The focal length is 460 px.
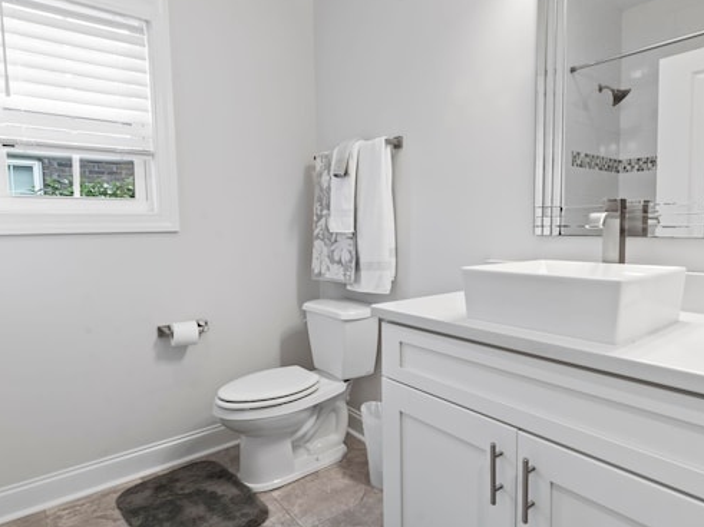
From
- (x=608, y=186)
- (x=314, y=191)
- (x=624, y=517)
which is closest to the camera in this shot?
(x=624, y=517)

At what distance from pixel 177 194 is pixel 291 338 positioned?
0.94m

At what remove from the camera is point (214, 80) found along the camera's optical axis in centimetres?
220

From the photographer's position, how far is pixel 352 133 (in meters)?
2.25

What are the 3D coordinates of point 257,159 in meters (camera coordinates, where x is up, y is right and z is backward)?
(0.52, -0.47, -2.34)

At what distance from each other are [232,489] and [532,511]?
54.0 inches

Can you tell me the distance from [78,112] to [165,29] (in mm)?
513

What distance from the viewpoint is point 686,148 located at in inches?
44.1

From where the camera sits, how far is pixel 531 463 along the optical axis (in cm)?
94

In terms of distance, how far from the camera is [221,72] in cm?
221

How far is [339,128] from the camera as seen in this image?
2339 mm

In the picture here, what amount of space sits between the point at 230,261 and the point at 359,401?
0.95m

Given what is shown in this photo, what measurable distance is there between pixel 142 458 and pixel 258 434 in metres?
0.62

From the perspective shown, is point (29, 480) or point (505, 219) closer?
point (505, 219)

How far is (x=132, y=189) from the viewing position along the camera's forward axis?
2136 mm

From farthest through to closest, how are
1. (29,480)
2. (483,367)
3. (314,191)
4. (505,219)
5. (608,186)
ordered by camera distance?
(314,191) → (29,480) → (505,219) → (608,186) → (483,367)

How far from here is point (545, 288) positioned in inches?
36.2

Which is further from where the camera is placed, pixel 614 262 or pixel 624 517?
pixel 614 262

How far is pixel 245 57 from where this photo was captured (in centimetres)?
228

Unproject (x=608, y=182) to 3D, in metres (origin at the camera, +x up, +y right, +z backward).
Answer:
(0.24, 0.75, -1.29)

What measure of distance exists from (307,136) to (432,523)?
194cm

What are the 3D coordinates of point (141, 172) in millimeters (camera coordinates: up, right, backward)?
(410, -940, -2143)

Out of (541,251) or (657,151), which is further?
(541,251)
